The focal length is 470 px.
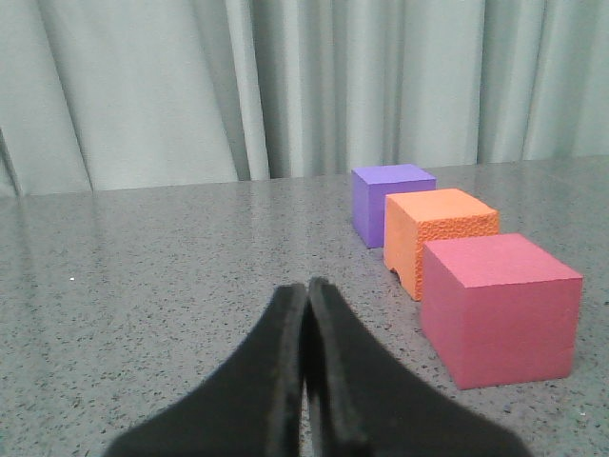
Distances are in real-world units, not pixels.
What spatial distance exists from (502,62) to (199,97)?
16.74 inches

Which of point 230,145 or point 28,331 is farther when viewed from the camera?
point 230,145

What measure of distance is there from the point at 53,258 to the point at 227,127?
0.307m

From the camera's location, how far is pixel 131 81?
0.612 m

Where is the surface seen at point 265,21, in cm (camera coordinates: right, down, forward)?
(-5.3, -24.8, 62.7)

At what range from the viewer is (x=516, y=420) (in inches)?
8.65

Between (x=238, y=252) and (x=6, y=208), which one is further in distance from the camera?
(x=6, y=208)

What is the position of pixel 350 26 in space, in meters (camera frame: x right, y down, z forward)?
(0.061, -0.243, 0.631)

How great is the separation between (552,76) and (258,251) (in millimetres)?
514

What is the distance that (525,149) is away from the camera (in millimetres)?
702

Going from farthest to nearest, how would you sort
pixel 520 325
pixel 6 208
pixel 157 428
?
pixel 6 208, pixel 520 325, pixel 157 428

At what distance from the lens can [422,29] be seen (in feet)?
2.107

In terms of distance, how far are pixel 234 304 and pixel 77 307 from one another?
0.375ft

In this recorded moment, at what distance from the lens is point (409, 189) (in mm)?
405

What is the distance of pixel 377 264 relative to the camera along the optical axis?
38.6 centimetres

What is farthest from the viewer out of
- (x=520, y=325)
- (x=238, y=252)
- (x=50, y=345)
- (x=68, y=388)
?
(x=238, y=252)

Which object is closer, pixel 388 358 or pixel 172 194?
pixel 388 358

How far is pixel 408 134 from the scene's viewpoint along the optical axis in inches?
27.59

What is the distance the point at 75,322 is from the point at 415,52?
545mm

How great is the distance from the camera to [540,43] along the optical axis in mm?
652

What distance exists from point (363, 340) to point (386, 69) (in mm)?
629

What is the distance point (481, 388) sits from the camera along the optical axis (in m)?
0.241

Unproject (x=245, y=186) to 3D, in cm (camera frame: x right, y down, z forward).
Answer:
(-8.2, -2.9, 63.2)
